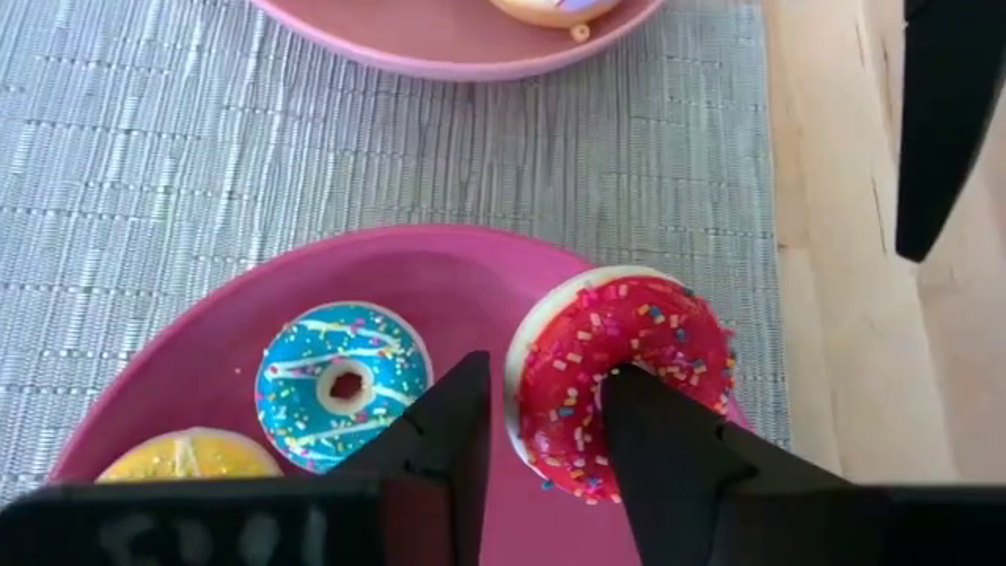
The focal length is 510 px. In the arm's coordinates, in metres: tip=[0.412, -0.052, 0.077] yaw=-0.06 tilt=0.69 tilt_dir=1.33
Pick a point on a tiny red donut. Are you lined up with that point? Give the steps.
Tiny red donut: pixel (620, 315)
Going straight down, the gripper lands at: (554, 376)
Offset right in the picture ≈ 0.008 m
Offset up in the picture ≈ 0.008 m
Picture right, in the arm's axes = (cos(yaw), sin(yaw)) = (cos(-0.06), sin(-0.06)) = (0.998, -0.060)
Picture up, in the arm's axes = (-sin(yaw), cos(yaw)) = (0.060, 0.998)
Move = offset right × picture right + offset up × picture up = 0.008 × (0.998, -0.060) + 0.008 × (0.060, 0.998) = (0.008, 0.008) m
Target = tip + move = (0.412, -0.052) + (0.008, 0.008) = (0.420, -0.044) m
Length of the move = √(0.008² + 0.008²) = 0.011 m
Lined up (within 0.02 m)? 0.011 < 0.02, so yes
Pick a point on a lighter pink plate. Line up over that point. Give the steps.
Lighter pink plate: pixel (451, 40)
Going straight down, the gripper lands at: (554, 376)
Offset right in the picture ≈ -0.025 m
Offset up in the picture ≈ 0.130 m
Picture right, in the arm's axes = (cos(yaw), sin(yaw)) = (cos(-0.06), sin(-0.06)) = (0.998, -0.060)
Picture up, in the arm's axes = (-sin(yaw), cos(yaw)) = (0.060, 0.998)
Move = offset right × picture right + offset up × picture up = -0.025 × (0.998, -0.060) + 0.130 × (0.060, 0.998) = (-0.017, 0.131) m
Target = tip + move = (0.412, -0.052) + (-0.017, 0.131) = (0.395, 0.079) m
Length of the move = √((-0.017)² + 0.131²) = 0.132 m
Lined up before moving (within 0.02 m)? 0.132 ≥ 0.02, so no
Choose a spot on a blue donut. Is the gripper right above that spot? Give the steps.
Blue donut: pixel (348, 340)
Going straight down, the gripper lands at: (554, 376)
Offset right in the picture ≈ -0.051 m
Offset up in the picture ≈ 0.015 m
Picture right, in the arm's axes = (cos(yaw), sin(yaw)) = (cos(-0.06), sin(-0.06)) = (0.998, -0.060)
Picture up, in the arm's axes = (-sin(yaw), cos(yaw)) = (0.060, 0.998)
Move = offset right × picture right + offset up × picture up = -0.051 × (0.998, -0.060) + 0.015 × (0.060, 0.998) = (-0.050, 0.018) m
Target = tip + move = (0.412, -0.052) + (-0.050, 0.018) = (0.362, -0.034) m
Length of the move = √((-0.050)² + 0.018²) = 0.053 m
Lined up (within 0.02 m)? 0.053 ≥ 0.02, so no
